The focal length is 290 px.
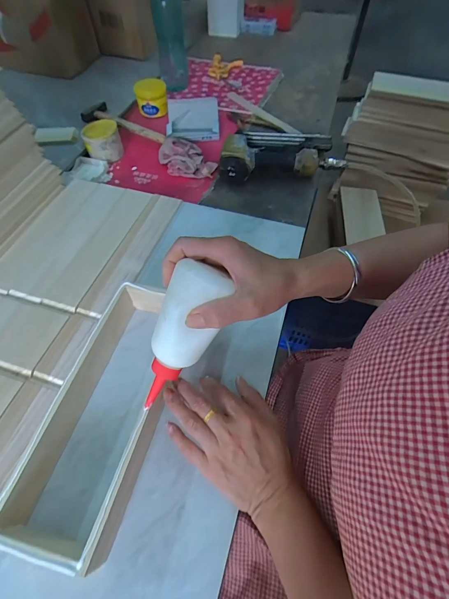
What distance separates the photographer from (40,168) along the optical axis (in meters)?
0.53

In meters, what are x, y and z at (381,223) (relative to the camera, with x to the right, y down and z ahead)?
(0.488, -0.237, 0.917)

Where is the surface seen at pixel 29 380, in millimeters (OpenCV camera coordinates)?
(-249, 104, 376)

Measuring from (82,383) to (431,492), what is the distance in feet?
1.19

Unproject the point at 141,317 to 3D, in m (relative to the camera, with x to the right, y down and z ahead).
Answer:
(-0.120, 0.027, 0.427)

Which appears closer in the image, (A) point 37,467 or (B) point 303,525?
(B) point 303,525

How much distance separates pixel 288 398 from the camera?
0.42m

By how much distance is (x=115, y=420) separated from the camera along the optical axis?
1.172ft

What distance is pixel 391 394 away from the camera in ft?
0.56

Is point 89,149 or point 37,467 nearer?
point 37,467

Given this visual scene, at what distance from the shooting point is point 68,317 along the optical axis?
1.382 feet

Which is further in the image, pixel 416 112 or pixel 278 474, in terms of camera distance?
pixel 416 112

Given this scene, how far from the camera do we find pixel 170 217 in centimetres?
52.6

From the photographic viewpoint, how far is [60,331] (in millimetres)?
412

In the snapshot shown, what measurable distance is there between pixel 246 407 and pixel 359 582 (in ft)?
0.55

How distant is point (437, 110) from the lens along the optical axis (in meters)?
0.71

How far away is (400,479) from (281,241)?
41.3 centimetres

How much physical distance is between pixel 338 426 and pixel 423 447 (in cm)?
7.1

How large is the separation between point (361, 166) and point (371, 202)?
0.349 ft

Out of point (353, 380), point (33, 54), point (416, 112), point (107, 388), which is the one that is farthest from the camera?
point (33, 54)

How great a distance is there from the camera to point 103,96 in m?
0.96

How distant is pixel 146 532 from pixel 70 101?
1.18 m

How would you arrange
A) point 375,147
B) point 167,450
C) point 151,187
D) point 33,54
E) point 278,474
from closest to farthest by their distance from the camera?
point 278,474 < point 167,450 < point 151,187 < point 375,147 < point 33,54
